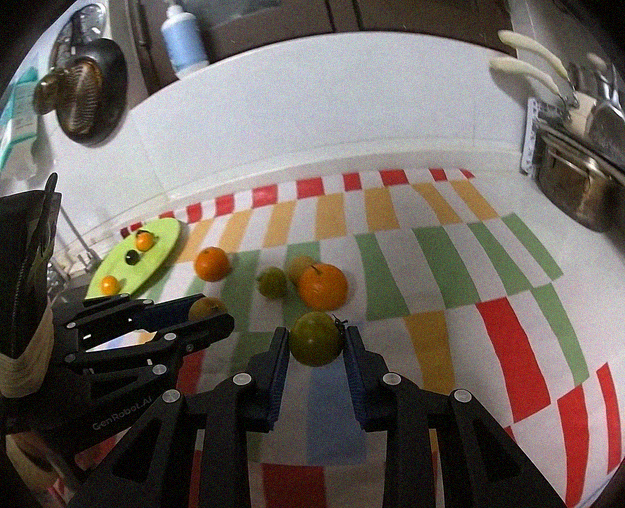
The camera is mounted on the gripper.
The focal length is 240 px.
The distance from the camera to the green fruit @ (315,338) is 10.7 cm.
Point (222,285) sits 25.2 cm from the camera.
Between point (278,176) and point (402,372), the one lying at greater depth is point (278,176).
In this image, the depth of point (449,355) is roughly 15.2 cm.
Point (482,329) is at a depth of 15.9 cm.
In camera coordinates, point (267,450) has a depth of 12.7 cm.
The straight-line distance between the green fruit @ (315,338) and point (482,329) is 14.7 cm.
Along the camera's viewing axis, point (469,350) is 15.0 cm out.
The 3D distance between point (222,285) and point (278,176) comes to 21.1 cm.
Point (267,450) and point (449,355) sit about 14.7 cm from each other.
